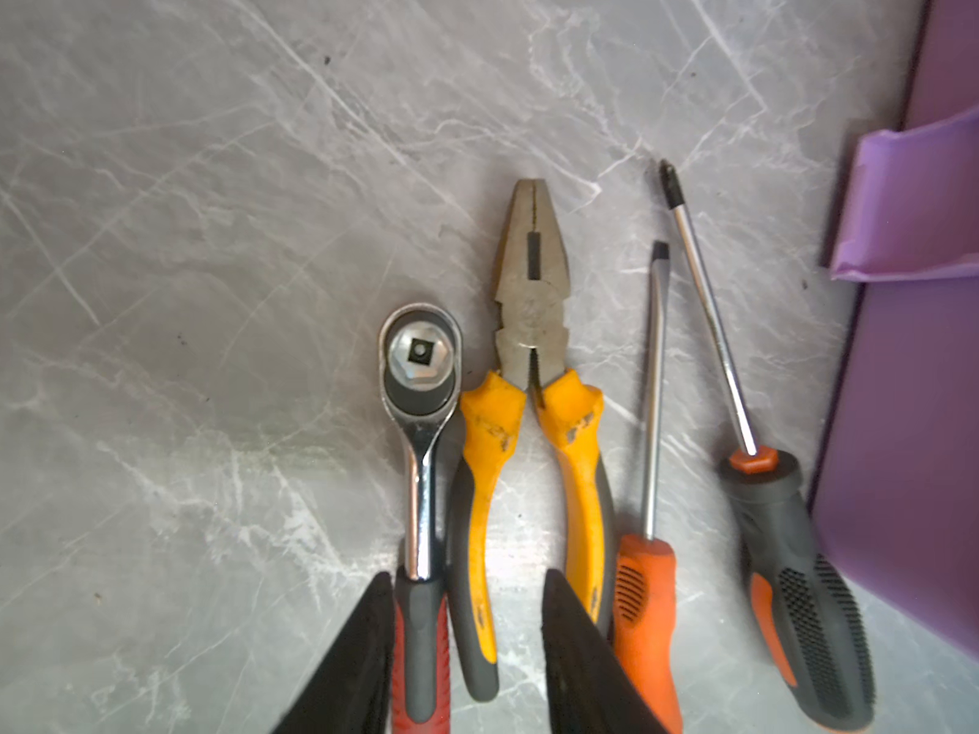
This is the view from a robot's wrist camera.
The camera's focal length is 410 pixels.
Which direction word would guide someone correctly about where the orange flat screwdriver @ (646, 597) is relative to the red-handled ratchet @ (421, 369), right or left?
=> right
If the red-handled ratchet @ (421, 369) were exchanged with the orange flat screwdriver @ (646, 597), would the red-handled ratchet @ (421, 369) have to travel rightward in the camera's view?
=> yes
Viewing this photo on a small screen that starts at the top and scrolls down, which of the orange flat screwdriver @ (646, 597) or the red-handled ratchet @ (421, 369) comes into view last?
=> the orange flat screwdriver
